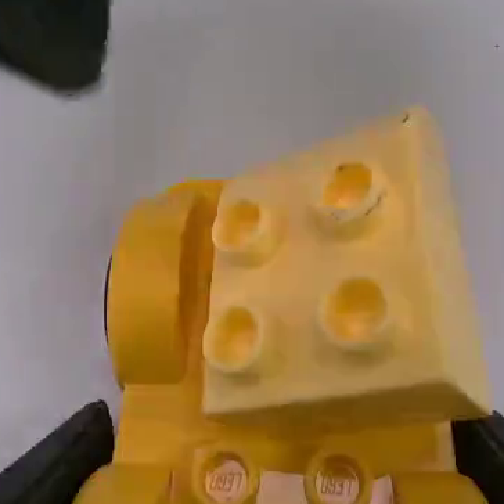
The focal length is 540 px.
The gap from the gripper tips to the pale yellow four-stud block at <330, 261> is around 40 millimetres.
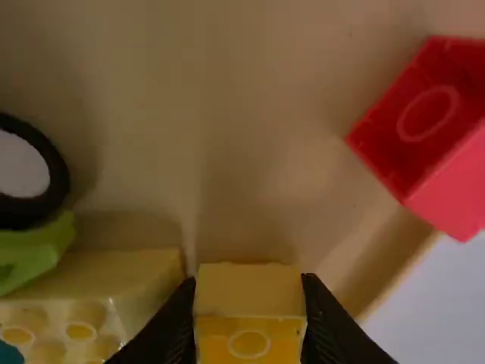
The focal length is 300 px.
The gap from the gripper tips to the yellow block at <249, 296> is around 18 millimetres.
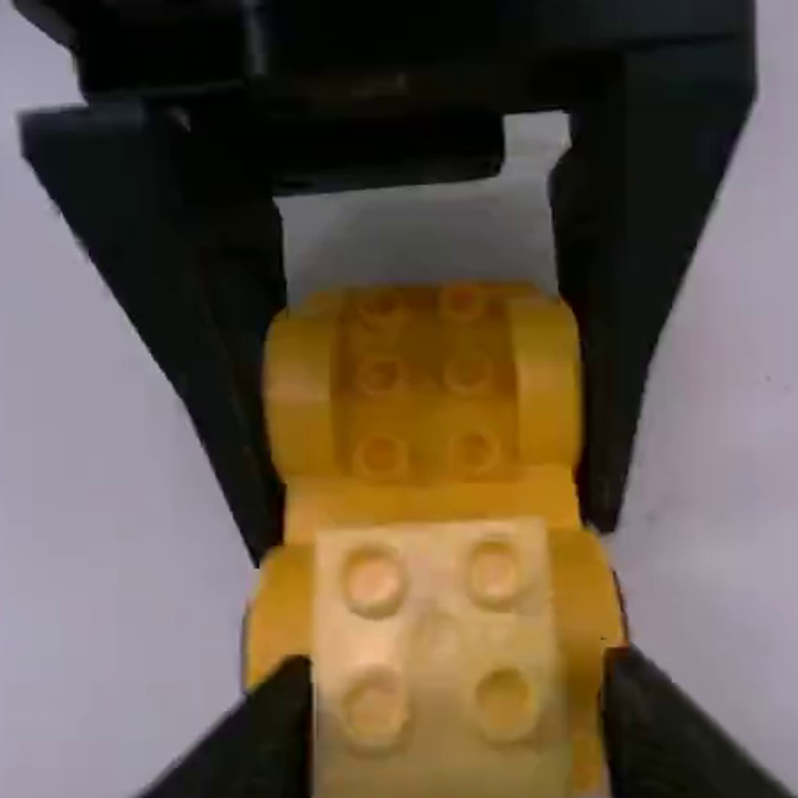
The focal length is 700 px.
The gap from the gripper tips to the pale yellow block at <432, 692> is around 8 millimetres.
